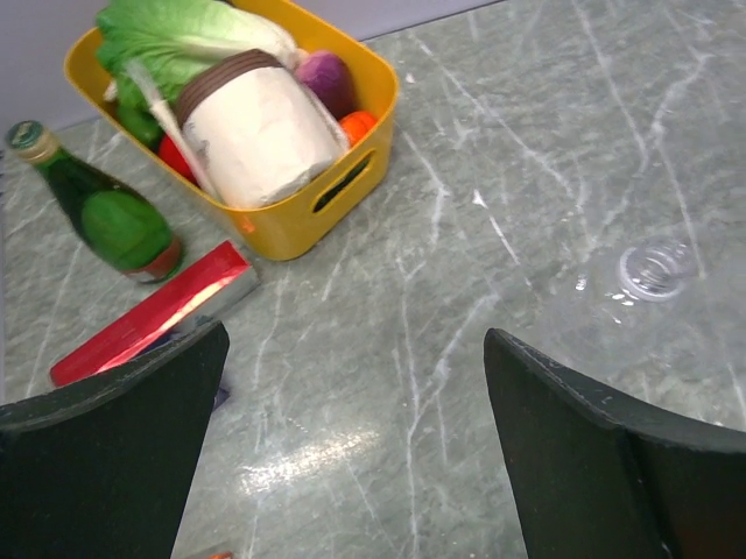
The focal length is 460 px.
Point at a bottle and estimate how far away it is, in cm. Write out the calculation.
Location: (120, 226)
Endpoints: (71, 221), (114, 178)
Size in pixels = √((114 - 71)² + (221 - 178)²) = 61 px
True size ≈ 4.9 cm
Depth = focal length · true size / size in pixels = 460 · 4.9 / 61 = 37.0 cm
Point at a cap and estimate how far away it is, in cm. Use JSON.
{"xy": [32, 142], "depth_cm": 30.7}
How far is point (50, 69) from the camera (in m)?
0.514
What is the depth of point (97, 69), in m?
0.467
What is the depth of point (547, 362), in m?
0.112
